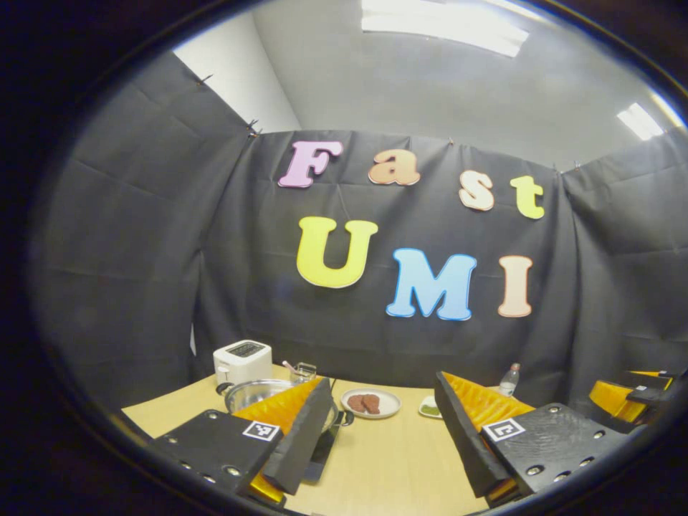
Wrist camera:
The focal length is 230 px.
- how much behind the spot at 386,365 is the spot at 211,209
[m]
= 0.214
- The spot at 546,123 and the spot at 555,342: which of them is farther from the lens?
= spot at 546,123
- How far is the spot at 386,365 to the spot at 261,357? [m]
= 0.497
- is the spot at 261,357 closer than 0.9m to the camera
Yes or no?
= yes
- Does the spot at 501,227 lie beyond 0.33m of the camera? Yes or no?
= yes
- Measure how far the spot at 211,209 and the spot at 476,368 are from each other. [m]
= 1.542
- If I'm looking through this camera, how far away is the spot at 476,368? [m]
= 0.758
